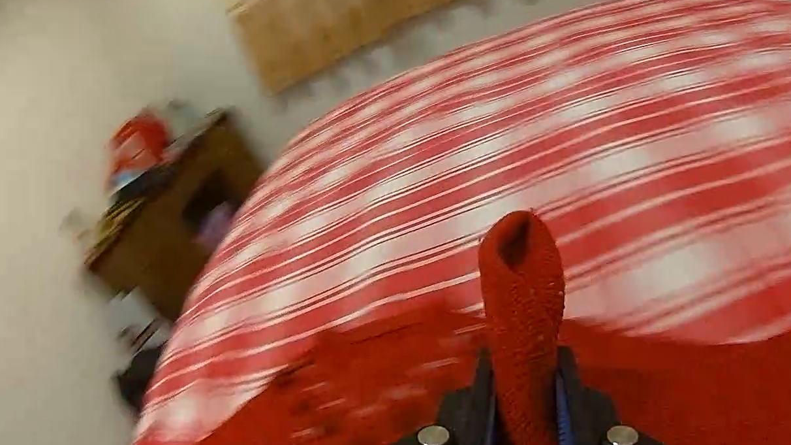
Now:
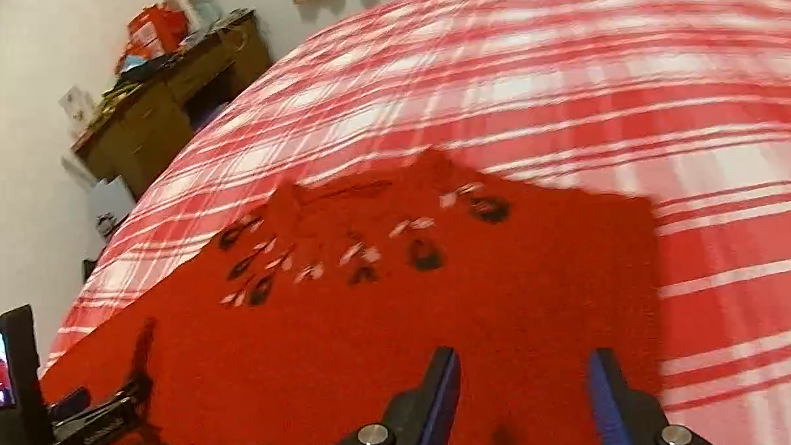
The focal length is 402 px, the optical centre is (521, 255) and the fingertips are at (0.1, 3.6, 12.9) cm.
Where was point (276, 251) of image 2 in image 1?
[328, 392]
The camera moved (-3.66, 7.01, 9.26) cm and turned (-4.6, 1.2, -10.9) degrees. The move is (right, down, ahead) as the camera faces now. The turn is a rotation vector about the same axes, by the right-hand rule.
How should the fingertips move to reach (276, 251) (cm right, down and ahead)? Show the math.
In image 1: (328, 392)
Lens distortion: too large to triangulate
Depth by eye ≈ 25.1 cm
Right of the camera ≈ -17.7 cm
Down from the camera ≈ -0.2 cm
Offset = (right, down, depth) - fingertips = (-17.7, -0.2, 25.1) - (0.1, 3.6, 12.9) = (-17.8, -3.8, 12.2) cm
Is that point where the fingertips would close? no
